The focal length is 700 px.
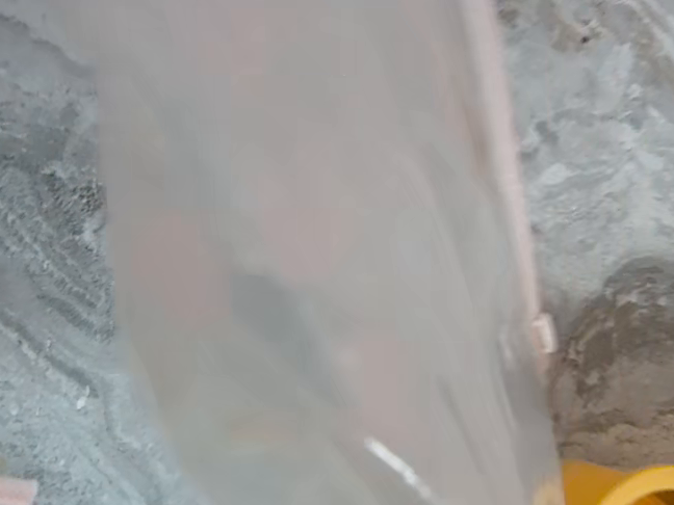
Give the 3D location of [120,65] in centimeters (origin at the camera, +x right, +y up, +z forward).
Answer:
(-6.3, 5.4, 22.9)

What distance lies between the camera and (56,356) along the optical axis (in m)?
0.23

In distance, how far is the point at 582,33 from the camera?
296 millimetres

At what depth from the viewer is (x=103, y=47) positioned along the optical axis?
0.747ft

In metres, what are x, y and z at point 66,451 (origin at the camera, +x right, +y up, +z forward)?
(-0.076, -0.054, 0.231)

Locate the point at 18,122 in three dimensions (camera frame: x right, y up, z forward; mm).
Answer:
(-88, 36, 222)

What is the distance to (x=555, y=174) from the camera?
0.29m

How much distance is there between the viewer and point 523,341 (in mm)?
287

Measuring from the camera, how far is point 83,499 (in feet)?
0.76

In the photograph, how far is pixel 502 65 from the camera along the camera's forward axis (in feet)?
0.92

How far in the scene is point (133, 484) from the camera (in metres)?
0.24

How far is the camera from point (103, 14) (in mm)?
227
